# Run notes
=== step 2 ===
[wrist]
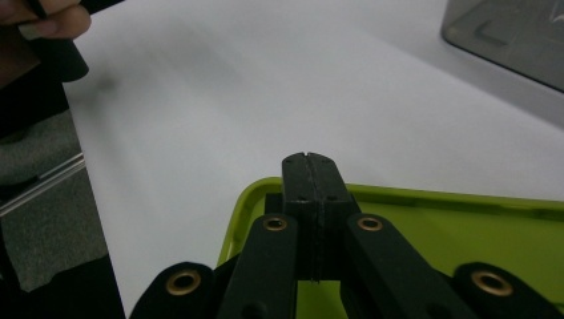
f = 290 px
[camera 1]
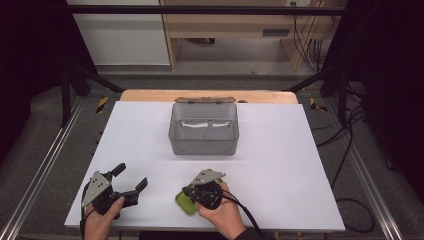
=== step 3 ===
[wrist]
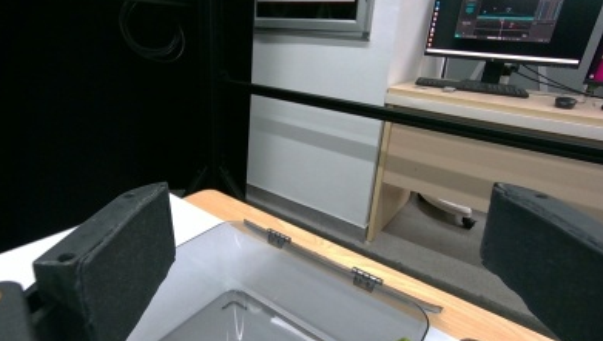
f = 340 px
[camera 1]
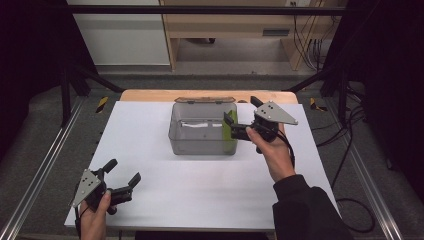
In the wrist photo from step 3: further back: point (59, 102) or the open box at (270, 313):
point (59, 102)
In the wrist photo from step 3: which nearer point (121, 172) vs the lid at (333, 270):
the lid at (333, 270)
